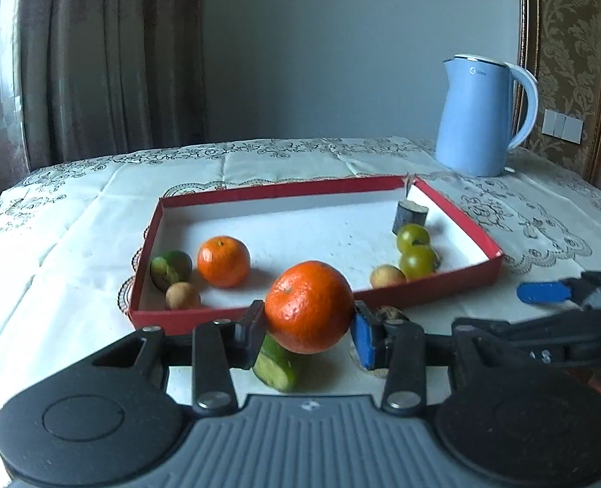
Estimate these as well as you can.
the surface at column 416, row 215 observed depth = 318 millimeters.
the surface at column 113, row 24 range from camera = 646 millimeters.
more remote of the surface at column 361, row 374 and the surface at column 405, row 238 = The surface at column 405, row 238.
